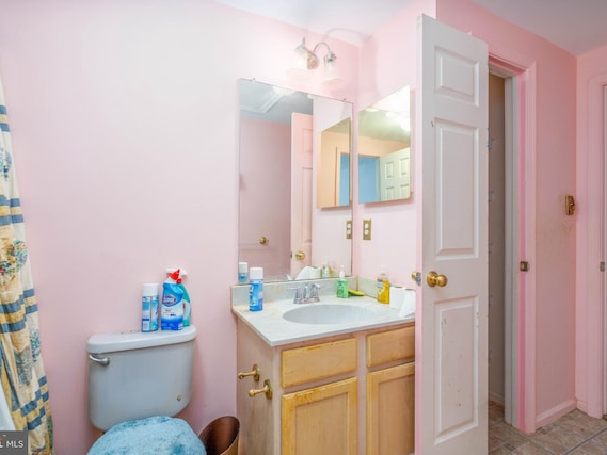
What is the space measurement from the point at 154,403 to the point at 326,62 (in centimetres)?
184

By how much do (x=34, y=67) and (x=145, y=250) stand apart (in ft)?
2.76

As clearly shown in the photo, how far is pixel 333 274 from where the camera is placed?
1.85 m

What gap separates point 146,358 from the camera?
4.07 feet

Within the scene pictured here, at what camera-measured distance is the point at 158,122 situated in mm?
1387

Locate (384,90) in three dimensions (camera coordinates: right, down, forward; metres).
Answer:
(0.45, -0.77, 1.71)

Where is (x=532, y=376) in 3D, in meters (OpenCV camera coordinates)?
(1.34, 0.87, 1.82)

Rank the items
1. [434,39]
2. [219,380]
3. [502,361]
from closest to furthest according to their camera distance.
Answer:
[434,39] → [219,380] → [502,361]

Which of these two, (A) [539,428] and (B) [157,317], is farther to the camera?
(A) [539,428]

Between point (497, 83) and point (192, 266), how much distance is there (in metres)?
2.34

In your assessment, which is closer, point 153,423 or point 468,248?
point 153,423

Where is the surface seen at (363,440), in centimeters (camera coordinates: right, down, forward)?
(24, 87, 125)

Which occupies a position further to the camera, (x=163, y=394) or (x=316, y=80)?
(x=316, y=80)

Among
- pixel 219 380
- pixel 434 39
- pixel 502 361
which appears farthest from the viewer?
pixel 502 361

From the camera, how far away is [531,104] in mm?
1826

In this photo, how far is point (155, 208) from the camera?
54.4 inches

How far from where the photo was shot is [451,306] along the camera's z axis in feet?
4.39

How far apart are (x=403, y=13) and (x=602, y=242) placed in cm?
186

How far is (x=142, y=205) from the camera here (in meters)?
1.36

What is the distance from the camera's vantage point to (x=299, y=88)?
5.63 ft

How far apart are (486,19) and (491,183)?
40.0 inches

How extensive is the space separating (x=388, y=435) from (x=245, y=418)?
64 cm

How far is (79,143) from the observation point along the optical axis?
125cm
